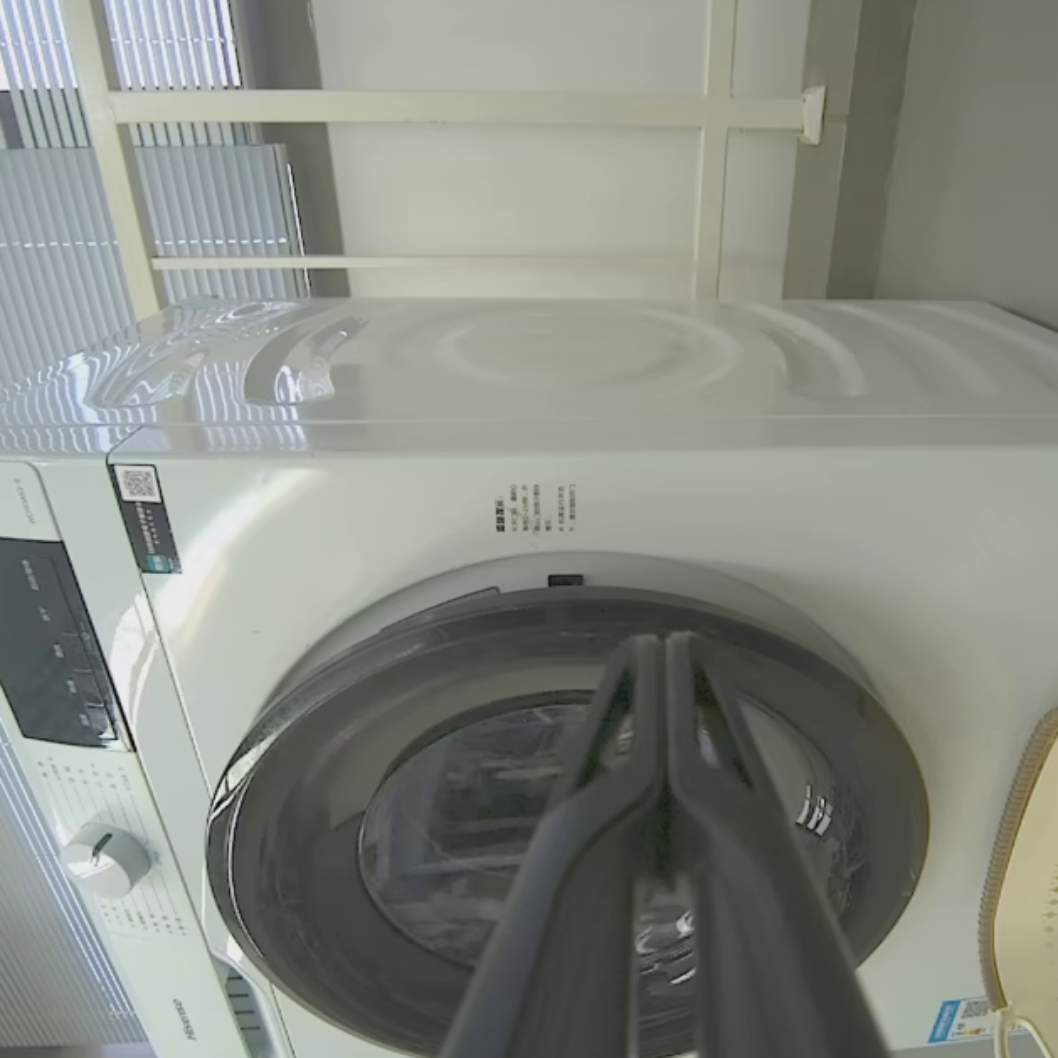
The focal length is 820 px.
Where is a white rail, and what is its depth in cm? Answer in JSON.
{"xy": [710, 113], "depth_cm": 95.9}
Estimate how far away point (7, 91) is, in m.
0.948
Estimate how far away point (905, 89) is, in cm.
89.4
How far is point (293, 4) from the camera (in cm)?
93.7
